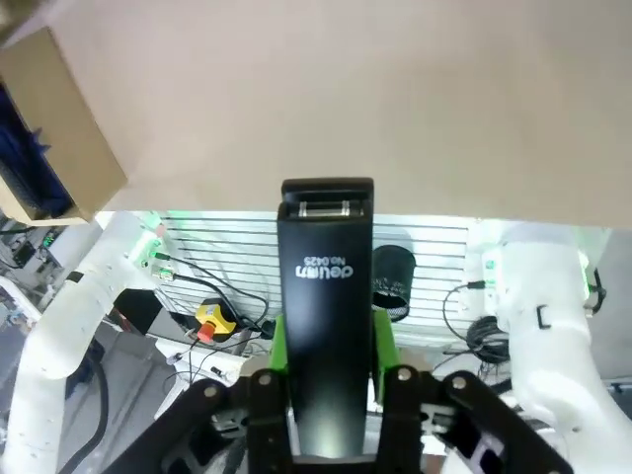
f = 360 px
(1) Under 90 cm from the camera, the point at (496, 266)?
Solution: Yes
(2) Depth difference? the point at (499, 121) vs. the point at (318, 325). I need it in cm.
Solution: 13.6 cm
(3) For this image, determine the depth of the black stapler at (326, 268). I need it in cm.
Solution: 10.9 cm
